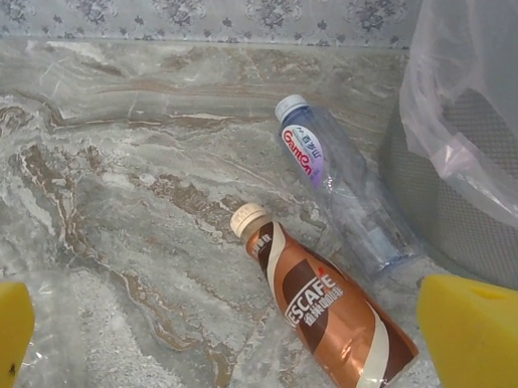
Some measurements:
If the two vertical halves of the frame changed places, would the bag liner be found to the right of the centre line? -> No
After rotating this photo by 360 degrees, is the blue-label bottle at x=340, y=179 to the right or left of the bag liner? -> Left
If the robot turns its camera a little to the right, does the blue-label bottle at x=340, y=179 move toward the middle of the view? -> Yes
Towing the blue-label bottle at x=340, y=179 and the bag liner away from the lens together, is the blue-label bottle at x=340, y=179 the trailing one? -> No
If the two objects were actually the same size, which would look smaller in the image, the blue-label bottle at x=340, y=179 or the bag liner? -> The blue-label bottle
